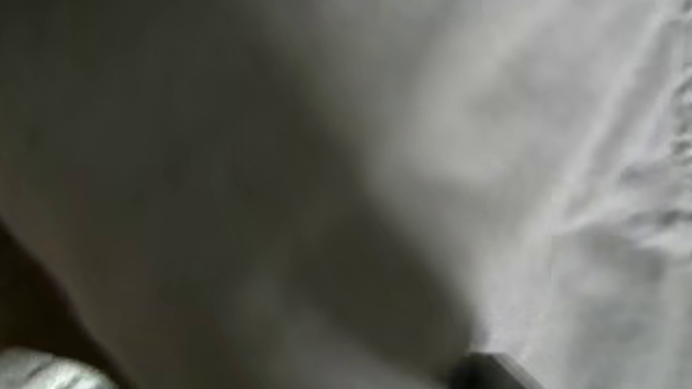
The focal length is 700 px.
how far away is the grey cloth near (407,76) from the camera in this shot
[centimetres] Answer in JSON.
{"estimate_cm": 8.8}

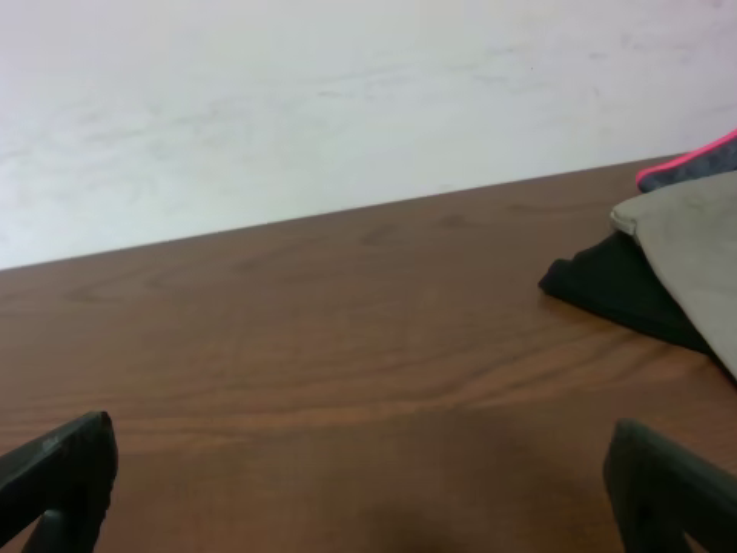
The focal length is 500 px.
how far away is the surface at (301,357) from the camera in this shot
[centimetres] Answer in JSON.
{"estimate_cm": 38.9}

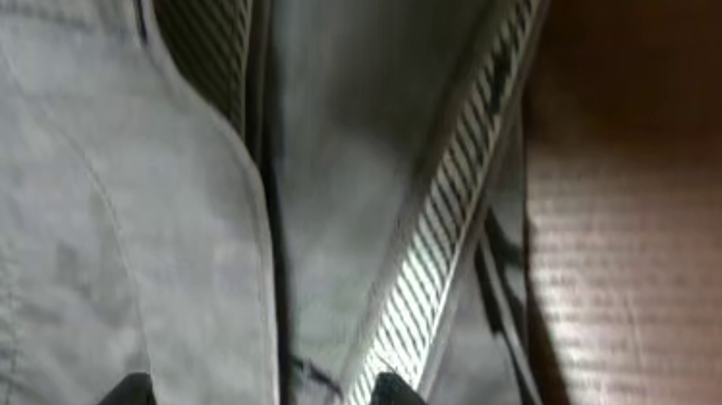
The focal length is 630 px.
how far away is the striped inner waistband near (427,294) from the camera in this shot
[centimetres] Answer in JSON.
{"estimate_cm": 12.5}

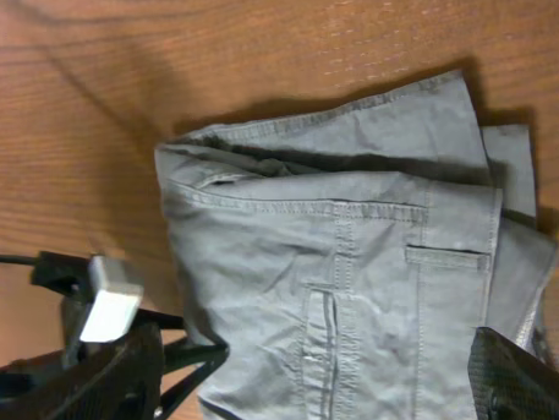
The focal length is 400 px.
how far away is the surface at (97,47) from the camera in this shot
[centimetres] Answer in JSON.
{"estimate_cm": 33.6}

